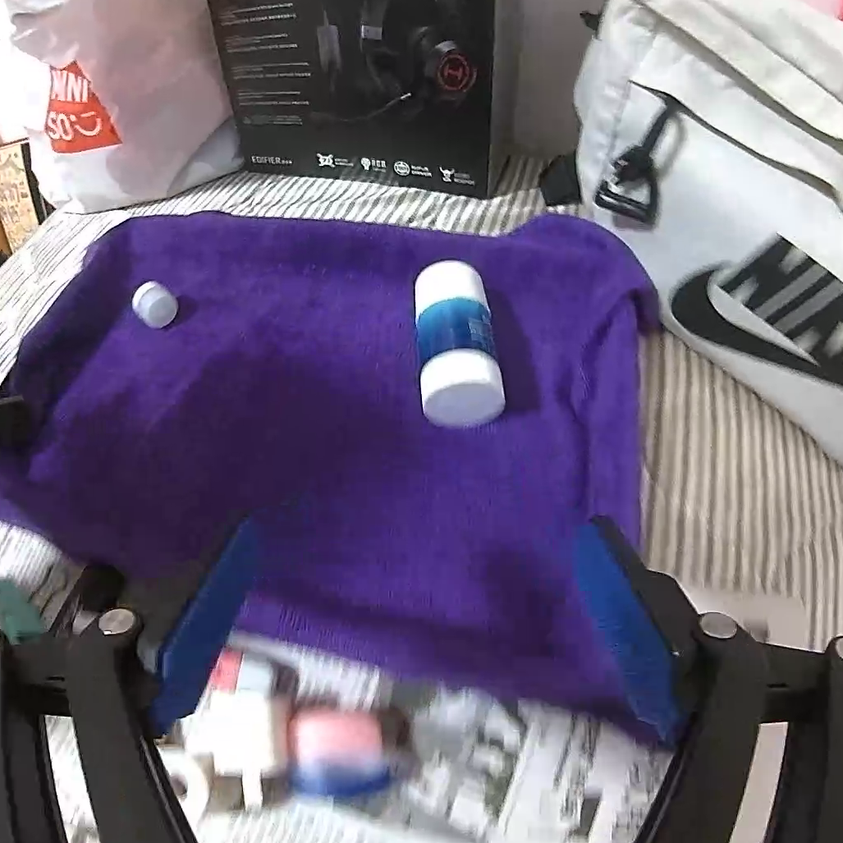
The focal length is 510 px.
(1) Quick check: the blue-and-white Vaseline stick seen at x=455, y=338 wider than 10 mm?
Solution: Yes.
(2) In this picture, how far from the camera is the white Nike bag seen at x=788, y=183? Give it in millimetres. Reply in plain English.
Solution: The range from the camera to the white Nike bag seen at x=788, y=183 is 167 mm.
